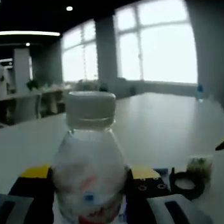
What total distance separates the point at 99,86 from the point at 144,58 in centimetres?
109.2

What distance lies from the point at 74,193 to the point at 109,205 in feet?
0.096

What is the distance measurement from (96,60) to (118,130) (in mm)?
2960

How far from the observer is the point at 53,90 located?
2950mm

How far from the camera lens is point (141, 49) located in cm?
247.2

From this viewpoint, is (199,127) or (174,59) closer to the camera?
(199,127)

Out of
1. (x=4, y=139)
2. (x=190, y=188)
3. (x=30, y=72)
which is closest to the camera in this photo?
(x=190, y=188)

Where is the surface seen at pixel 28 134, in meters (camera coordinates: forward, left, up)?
(0.612, 0.441, -0.122)

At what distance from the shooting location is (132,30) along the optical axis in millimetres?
2471

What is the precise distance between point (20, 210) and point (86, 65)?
12.407ft

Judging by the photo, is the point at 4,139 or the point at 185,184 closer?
the point at 185,184

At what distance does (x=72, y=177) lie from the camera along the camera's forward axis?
0.077m

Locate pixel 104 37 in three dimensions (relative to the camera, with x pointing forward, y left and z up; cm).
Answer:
(290.2, 11.5, 177.9)

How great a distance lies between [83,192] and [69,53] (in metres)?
4.401

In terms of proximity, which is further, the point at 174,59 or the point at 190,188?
the point at 174,59

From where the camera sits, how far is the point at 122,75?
2918mm

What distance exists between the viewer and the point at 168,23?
6.427 ft

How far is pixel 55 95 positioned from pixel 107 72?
4.613 feet

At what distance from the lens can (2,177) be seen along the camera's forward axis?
10.78 inches

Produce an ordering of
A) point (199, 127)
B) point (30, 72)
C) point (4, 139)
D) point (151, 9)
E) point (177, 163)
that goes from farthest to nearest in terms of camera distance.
point (30, 72) > point (151, 9) > point (199, 127) > point (4, 139) > point (177, 163)

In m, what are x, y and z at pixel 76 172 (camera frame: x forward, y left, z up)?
(0.077, 0.021, -0.038)

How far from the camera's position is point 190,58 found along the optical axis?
6.337 ft

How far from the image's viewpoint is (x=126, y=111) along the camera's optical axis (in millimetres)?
1047
